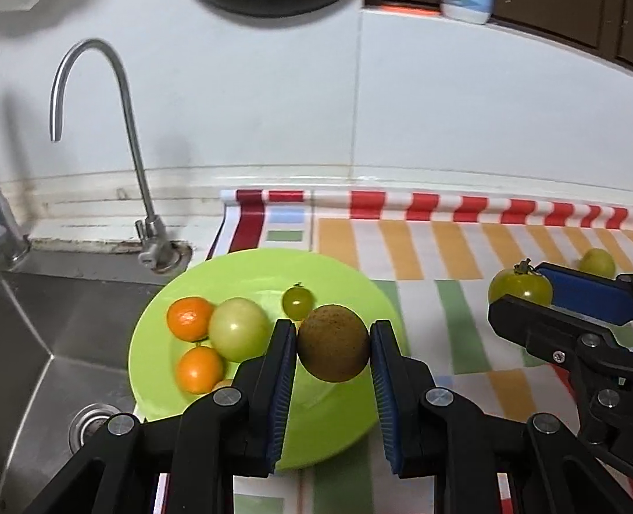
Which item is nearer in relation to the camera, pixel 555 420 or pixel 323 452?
pixel 555 420

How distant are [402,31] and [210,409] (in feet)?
1.23

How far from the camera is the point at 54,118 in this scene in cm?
16.8

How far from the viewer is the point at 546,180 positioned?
41.4 centimetres

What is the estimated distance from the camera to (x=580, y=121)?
352 mm

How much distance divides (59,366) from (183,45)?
35.9cm

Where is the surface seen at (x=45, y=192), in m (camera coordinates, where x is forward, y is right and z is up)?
(0.428, -0.421, 0.093)

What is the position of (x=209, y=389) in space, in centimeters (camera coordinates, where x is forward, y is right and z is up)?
(23.1, -7.5, -9.3)

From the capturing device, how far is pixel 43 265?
1.259ft

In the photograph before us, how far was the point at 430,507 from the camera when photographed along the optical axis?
0.589 ft

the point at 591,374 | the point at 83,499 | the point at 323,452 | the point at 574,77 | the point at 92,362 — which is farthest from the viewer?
the point at 574,77

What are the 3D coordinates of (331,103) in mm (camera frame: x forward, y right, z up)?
(367, 15, 168)

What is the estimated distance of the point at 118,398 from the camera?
254 millimetres

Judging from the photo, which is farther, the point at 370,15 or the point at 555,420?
the point at 370,15

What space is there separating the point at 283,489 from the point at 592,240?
49.9 cm

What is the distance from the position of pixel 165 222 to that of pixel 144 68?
195 millimetres

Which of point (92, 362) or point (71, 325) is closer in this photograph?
point (92, 362)

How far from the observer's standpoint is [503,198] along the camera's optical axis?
0.41m

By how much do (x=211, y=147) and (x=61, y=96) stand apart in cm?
23.9

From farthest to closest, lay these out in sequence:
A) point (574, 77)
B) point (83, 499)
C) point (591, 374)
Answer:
point (574, 77)
point (591, 374)
point (83, 499)

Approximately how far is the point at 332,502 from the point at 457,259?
28.4 centimetres

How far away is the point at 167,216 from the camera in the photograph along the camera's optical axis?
17.27 inches

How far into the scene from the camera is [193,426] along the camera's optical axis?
0.228 feet
